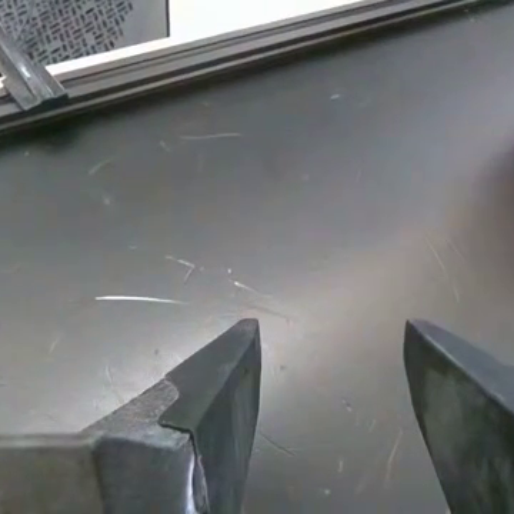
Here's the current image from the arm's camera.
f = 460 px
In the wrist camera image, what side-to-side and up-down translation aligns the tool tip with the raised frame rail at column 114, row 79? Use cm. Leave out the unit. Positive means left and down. +12.1, -6.4
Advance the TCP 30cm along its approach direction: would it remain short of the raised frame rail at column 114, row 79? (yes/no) no
